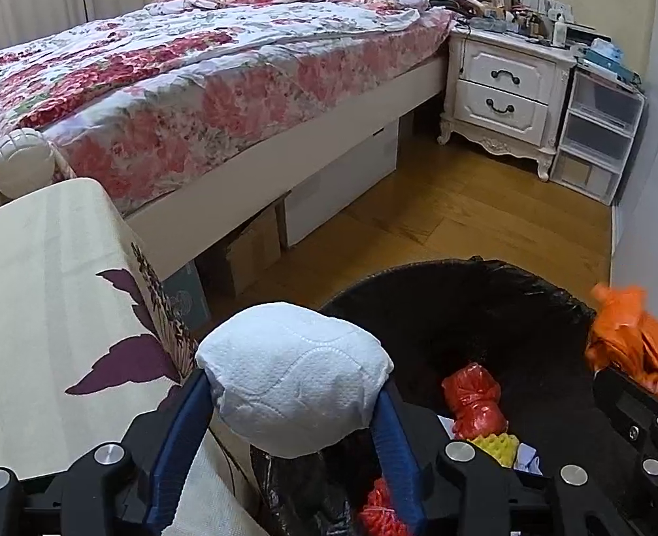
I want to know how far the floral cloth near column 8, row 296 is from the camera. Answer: 187 mm
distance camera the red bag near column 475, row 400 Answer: 319 mm
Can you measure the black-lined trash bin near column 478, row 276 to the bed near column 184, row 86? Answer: 574 mm
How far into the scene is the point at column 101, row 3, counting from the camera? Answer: 2157 mm
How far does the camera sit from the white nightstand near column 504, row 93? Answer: 1458 mm
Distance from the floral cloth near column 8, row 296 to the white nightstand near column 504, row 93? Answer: 1750 mm
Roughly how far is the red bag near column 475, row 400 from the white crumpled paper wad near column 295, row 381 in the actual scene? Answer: 270 mm
